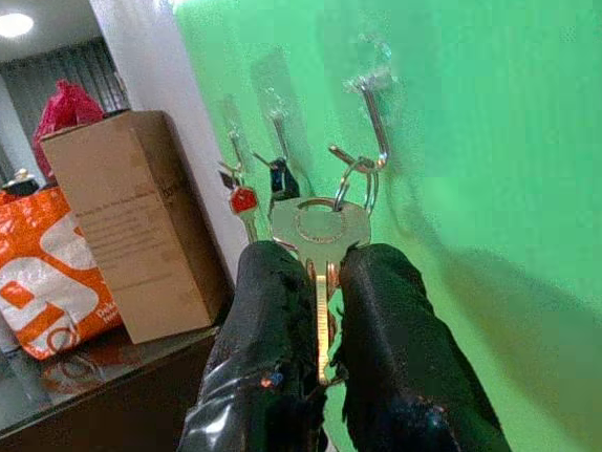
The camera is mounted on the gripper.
the silver key at [319, 251] vs the spot at [312, 109] farther	spot at [312, 109]
3D distance between the silver key at [319, 251] and the hook at [374, 117] (centimeters)	4.5
the spot at [374, 287] distance from lens (centimeters)	7.9
closer to camera (the spot at [106, 255] vs the hook at [374, 117])	hook at [374, 117]
